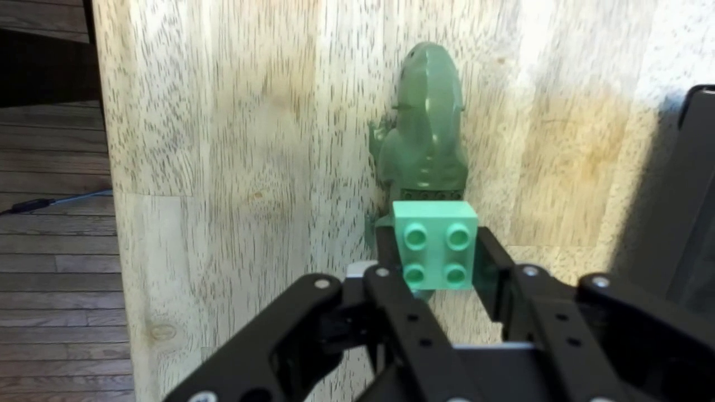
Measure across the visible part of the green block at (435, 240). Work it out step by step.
Actual size ~ 3.6 cm
Edges: (435, 201), (435, 289)
Apparent size = 289 - 201 = 88 px
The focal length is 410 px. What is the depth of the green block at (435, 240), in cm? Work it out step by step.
Depth = focal length * actual size / apparent size = 410 * 3.6 / 88 = 16.8 cm
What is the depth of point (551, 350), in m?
0.085
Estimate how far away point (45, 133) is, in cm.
105.7
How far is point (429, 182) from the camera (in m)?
0.186
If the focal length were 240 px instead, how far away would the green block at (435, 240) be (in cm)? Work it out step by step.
Depth = focal length * actual size / apparent size = 240 * 3.6 / 88 = 9.8 cm
